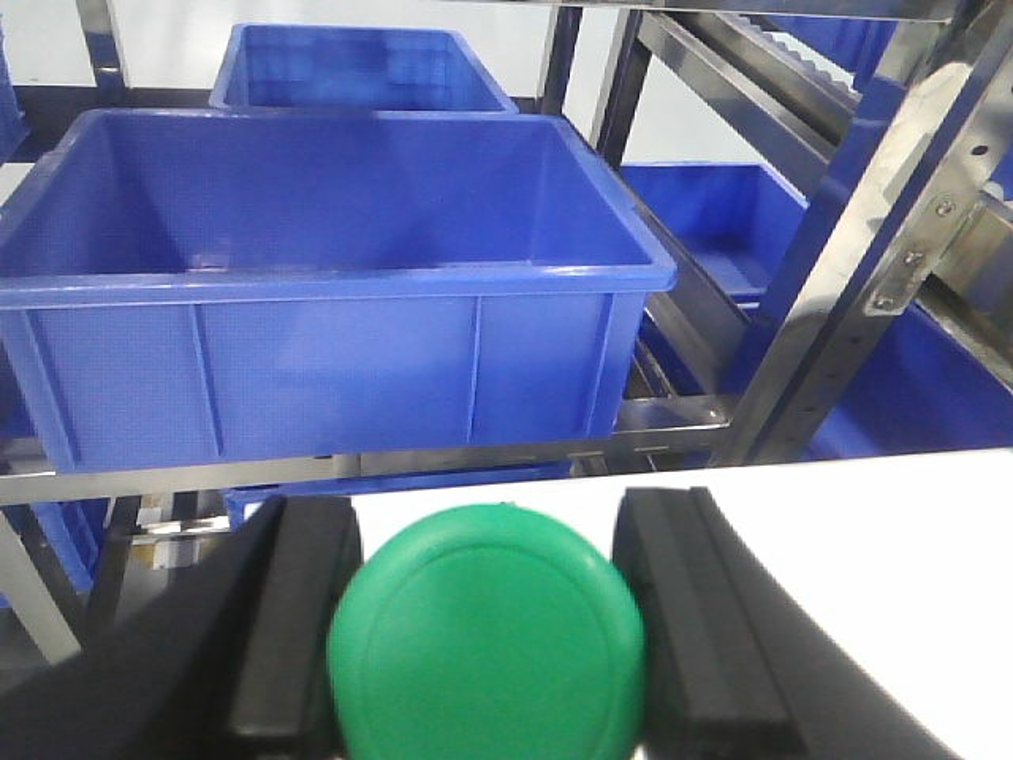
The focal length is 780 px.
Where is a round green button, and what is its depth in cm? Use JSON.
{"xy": [486, 642], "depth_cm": 9.1}
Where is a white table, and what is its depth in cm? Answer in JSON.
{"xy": [887, 523], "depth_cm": 58.5}
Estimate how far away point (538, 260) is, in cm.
86.9
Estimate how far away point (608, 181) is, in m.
0.698
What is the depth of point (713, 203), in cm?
177.8
